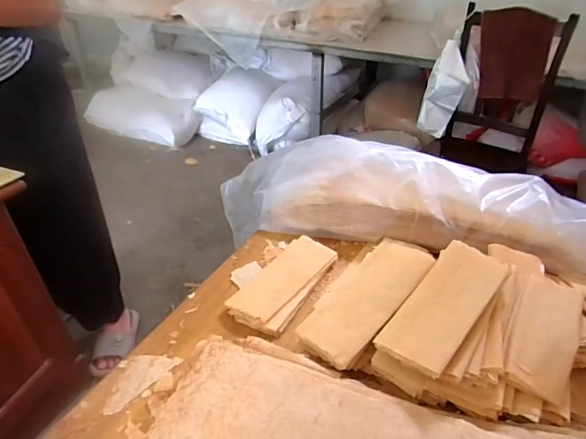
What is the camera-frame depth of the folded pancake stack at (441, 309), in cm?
73.4
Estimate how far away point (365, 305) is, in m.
0.78
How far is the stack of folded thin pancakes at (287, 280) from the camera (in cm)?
93.0
